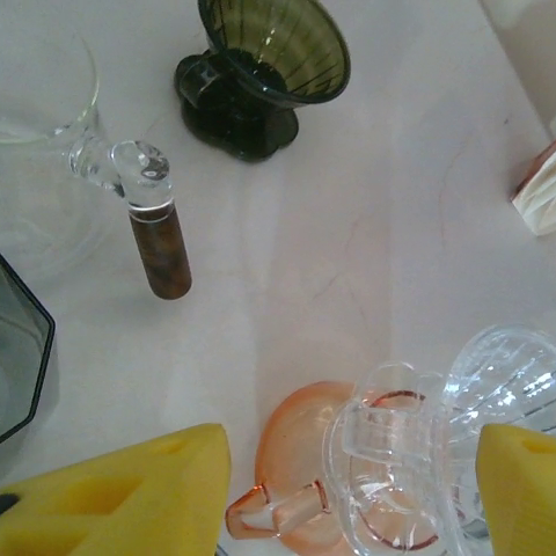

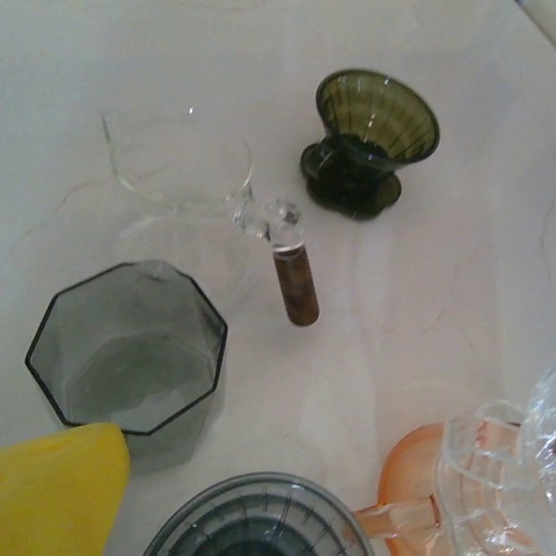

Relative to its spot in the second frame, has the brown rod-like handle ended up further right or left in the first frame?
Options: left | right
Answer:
left
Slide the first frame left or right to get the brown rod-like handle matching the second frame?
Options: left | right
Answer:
right
